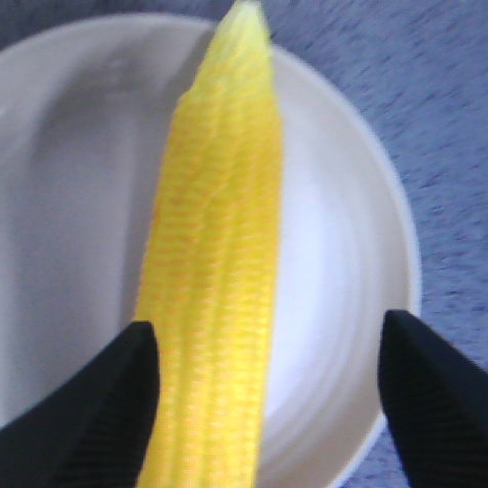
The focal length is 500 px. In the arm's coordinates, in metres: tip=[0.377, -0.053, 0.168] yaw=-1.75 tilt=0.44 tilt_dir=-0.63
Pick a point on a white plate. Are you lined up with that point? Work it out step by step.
White plate: pixel (60, 119)
Spot straight below the gripper: (239, 317)
Error right in the picture: about -0.062 m
Error up in the picture: about 0.069 m
Picture right, in the arm's axes = (cos(yaw), sin(yaw)) = (cos(-1.75), sin(-1.75)) = (-0.178, -0.984)
Picture up, in the arm's axes = (-sin(yaw), cos(yaw)) = (0.984, -0.178)
Move = error right * picture right + error up * picture up = -0.062 * (-0.178, -0.984) + 0.069 * (0.984, -0.178) = (0.079, 0.049) m
Goal = tip + move = (0.377, -0.053) + (0.079, 0.049) = (0.456, -0.004) m
Length of the move = sqrt(0.079^2 + 0.049^2) = 0.093 m
Lined up (within 0.02 m)? 0.093 >= 0.02, so no
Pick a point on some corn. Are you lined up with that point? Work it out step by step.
Corn: pixel (209, 264)
Spot straight below the gripper: (239, 317)
Error right in the picture: about -0.010 m
Error up in the picture: about 0.016 m
Picture right, in the arm's axes = (cos(yaw), sin(yaw)) = (cos(-1.75), sin(-1.75)) = (-0.178, -0.984)
Picture up, in the arm's axes = (-sin(yaw), cos(yaw)) = (0.984, -0.178)
Move = error right * picture right + error up * picture up = -0.010 * (-0.178, -0.984) + 0.016 * (0.984, -0.178) = (0.018, 0.007) m
Goal = tip + move = (0.377, -0.053) + (0.018, 0.007) = (0.395, -0.046) m
Length of the move = sqrt(0.018^2 + 0.007^2) = 0.019 m
Lined up (within 0.02 m)? 0.019 < 0.02, so yes
